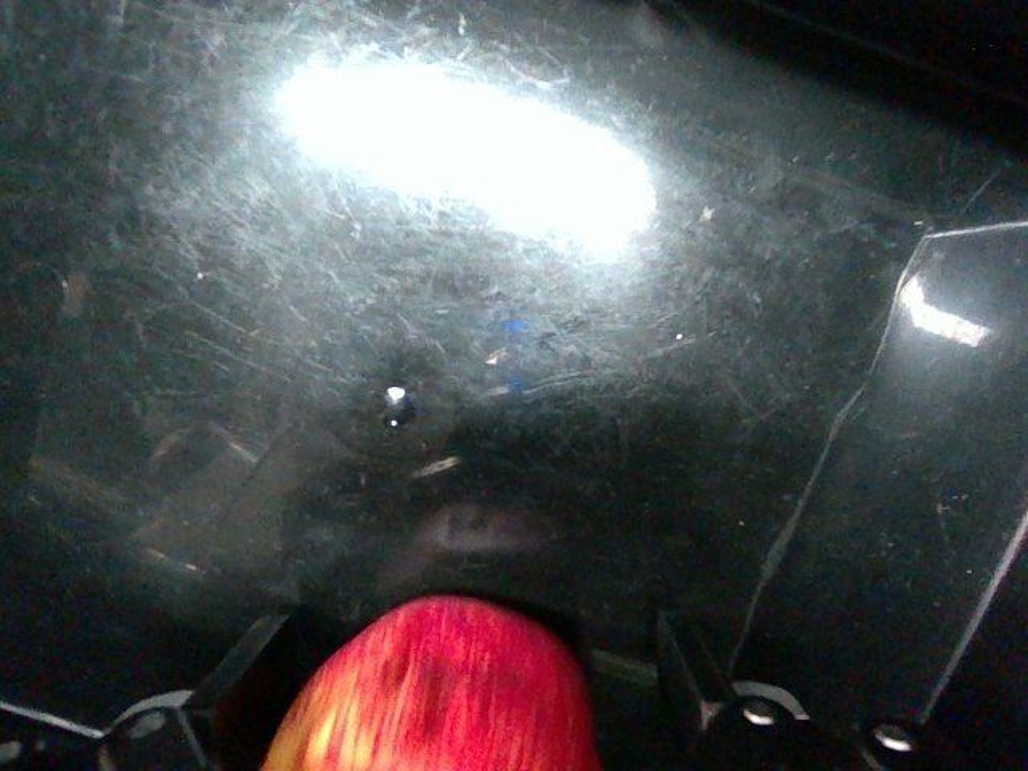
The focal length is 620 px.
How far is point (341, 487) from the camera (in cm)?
14.8
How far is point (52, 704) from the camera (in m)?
0.159
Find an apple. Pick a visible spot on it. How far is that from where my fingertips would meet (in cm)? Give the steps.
Where the fingertips would meet: at (479, 627), depth ≈ 16.4 cm
Apple: at (455, 683), depth ≈ 11.9 cm
Ahead = object depth - fingertip depth = 11.9 - 16.4 = -4.5 cm
Right of the fingertips ≈ -0.2 cm
Down from the fingertips ≈ -0.6 cm
Total distance = sqrt(ahead^2 + right^2 + down^2) = sqrt((-4.5)^2 + (-0.2)^2 + (-0.6)^2) = 4.5 cm
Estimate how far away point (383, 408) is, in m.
0.146
